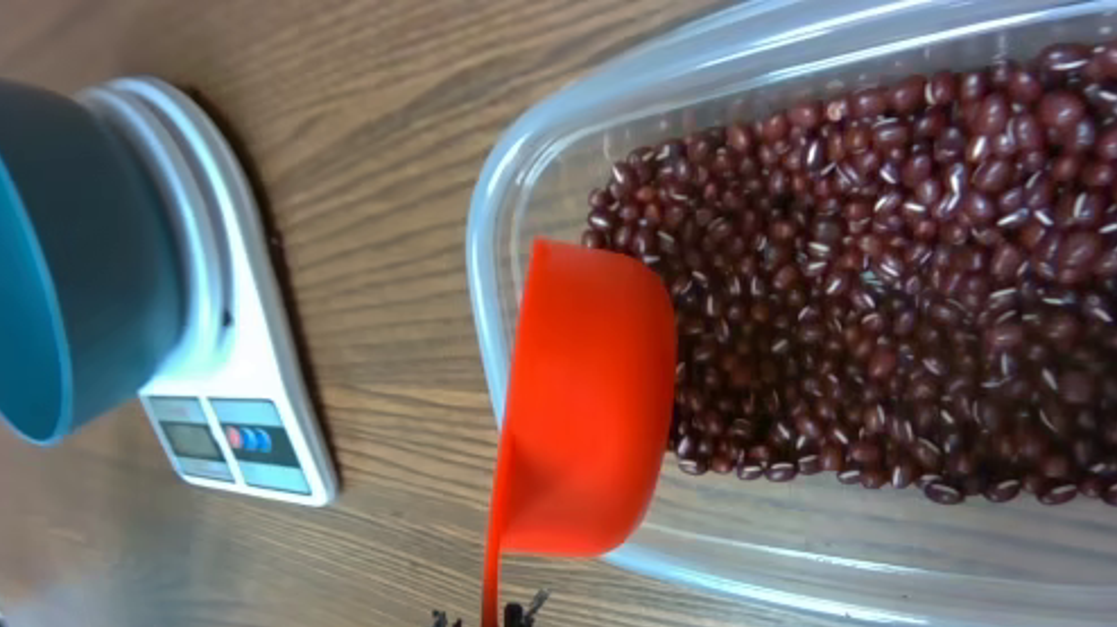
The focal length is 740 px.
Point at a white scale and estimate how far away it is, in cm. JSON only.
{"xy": [227, 399], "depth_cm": 38.2}
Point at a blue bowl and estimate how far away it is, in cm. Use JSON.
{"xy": [26, 200], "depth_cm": 26.4}
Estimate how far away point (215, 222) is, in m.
0.326
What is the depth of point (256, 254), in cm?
33.5
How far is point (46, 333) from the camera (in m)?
0.395
